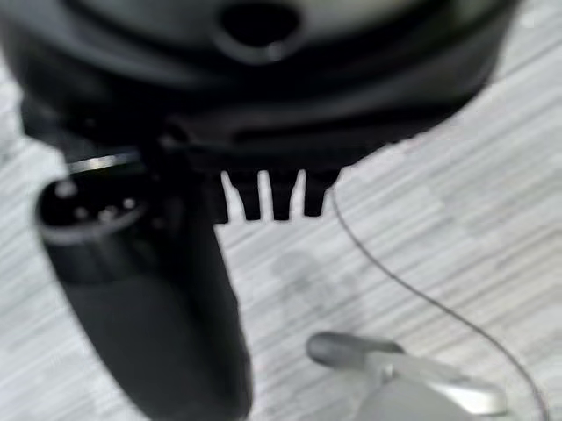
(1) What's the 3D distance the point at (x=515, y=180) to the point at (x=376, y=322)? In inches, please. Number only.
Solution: 17.7
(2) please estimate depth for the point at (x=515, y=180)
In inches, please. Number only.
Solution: 23.4
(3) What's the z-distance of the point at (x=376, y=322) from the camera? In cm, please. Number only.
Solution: 58.4
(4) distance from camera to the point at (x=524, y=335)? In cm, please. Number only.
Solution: 54.2
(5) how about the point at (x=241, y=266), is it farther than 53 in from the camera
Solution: Nope
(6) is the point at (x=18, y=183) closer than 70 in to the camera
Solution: Yep
